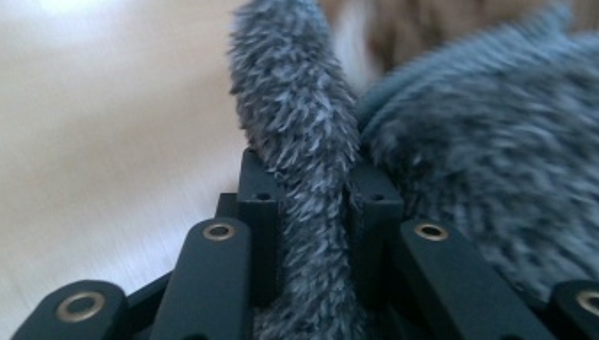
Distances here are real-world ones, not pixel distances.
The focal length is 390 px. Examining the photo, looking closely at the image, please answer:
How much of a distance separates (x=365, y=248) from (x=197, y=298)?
3.9 cm

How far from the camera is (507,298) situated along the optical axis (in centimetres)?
5.9

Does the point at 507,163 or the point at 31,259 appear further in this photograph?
the point at 31,259

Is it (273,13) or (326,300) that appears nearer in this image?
(326,300)

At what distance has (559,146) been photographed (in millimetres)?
86

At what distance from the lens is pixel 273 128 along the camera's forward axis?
0.317 feet

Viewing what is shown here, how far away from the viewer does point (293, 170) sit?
93 millimetres

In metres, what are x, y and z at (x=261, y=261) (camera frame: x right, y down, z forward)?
(-0.009, 0.020, 0.084)

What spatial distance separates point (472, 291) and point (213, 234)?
0.048m

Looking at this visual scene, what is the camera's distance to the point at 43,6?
173 mm

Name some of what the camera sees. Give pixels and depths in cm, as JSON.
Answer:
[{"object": "cloth", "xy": [295, 172], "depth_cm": 9.3}]

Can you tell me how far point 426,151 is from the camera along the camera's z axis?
0.096 metres

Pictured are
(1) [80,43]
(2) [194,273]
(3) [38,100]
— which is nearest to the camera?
(2) [194,273]

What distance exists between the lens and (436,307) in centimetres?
5.9

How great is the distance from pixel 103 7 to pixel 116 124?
71 millimetres

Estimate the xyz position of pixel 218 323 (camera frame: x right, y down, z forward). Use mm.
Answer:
(-11, 22, 53)

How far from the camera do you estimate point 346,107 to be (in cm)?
10.1

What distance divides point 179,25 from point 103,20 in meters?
0.035
